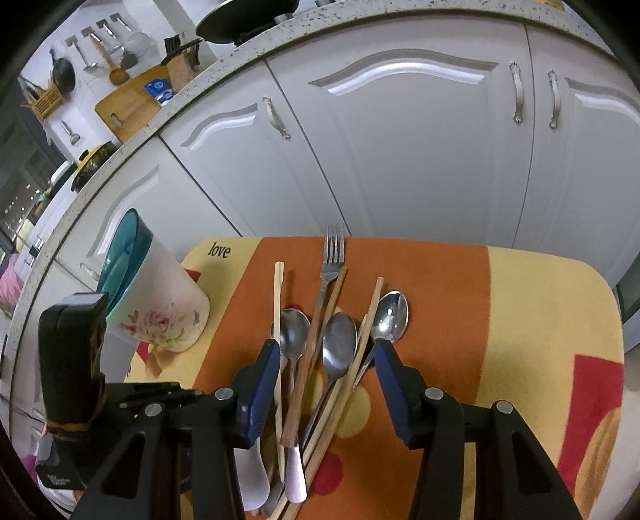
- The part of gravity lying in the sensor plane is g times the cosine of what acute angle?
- approximately 45°
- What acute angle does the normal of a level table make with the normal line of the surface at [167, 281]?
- approximately 83°
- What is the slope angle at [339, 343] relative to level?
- approximately 22°
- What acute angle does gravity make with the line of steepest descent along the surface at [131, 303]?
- approximately 7°
